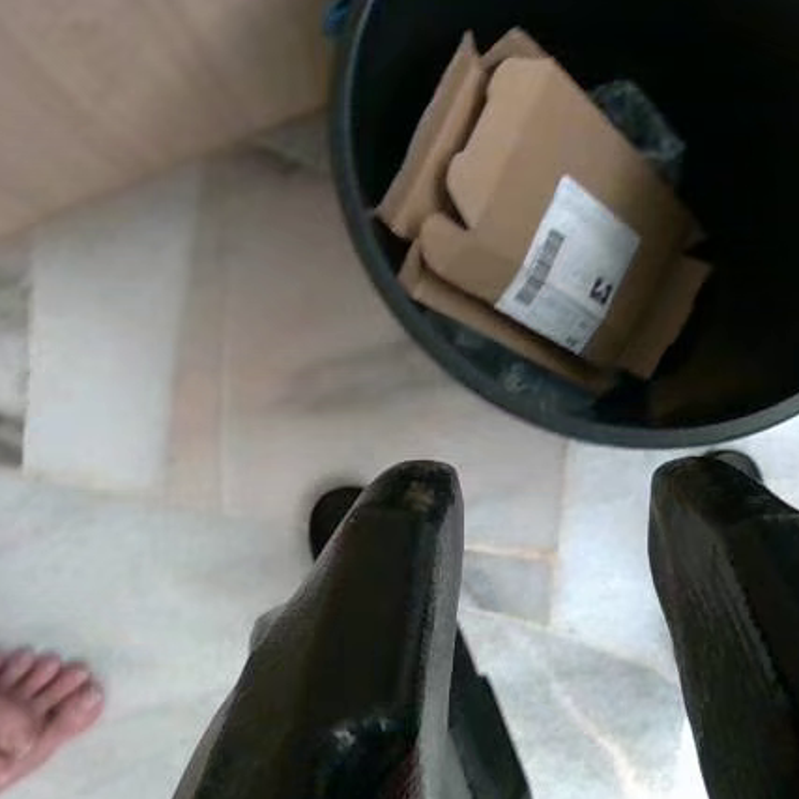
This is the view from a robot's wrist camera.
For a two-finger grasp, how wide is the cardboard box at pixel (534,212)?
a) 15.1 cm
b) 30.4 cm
a)
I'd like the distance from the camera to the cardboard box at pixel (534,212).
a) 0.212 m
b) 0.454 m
b)
